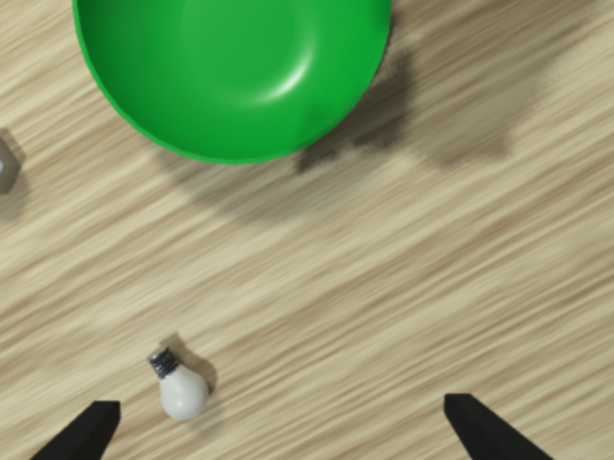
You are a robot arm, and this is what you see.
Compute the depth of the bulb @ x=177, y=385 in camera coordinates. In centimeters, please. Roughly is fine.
Depth: 29 cm.
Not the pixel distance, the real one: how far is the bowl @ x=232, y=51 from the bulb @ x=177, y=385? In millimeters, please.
About 222 mm.
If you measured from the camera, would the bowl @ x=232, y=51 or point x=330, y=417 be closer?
The closer one is the bowl @ x=232, y=51.
